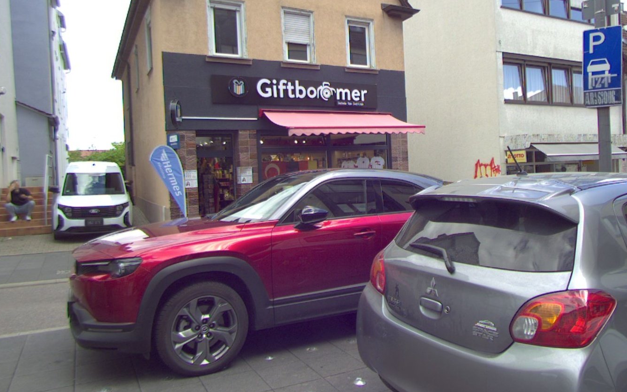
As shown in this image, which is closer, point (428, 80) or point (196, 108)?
point (196, 108)

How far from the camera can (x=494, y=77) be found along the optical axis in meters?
16.4

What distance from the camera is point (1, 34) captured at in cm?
1585

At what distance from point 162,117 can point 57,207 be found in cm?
328

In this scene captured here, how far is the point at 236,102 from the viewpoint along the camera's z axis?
39.5 ft

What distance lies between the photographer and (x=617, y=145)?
17128 mm

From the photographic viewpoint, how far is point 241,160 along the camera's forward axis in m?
12.2

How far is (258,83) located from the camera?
12209mm

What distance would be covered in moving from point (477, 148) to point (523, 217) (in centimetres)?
1634

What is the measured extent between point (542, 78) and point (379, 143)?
8.81m

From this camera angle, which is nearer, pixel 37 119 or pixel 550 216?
pixel 550 216

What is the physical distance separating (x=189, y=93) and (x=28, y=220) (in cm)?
550

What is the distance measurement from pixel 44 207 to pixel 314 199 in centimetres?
1062

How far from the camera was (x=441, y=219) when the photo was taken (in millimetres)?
2583

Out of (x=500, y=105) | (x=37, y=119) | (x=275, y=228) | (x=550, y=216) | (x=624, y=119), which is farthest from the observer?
(x=624, y=119)

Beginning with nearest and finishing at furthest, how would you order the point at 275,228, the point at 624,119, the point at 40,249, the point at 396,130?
the point at 275,228 < the point at 40,249 < the point at 396,130 < the point at 624,119

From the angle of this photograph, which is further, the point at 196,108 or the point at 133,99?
the point at 133,99

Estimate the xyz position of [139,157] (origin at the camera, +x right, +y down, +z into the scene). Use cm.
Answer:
(-586, -126, 1605)

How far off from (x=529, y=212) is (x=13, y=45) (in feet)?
75.6

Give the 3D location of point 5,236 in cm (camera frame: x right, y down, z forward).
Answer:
(-738, 92, 1176)

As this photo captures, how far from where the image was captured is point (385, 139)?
14309 mm

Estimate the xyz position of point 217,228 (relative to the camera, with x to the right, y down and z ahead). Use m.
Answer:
(-0.76, 0.24, 3.77)

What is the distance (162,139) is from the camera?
11.4 m
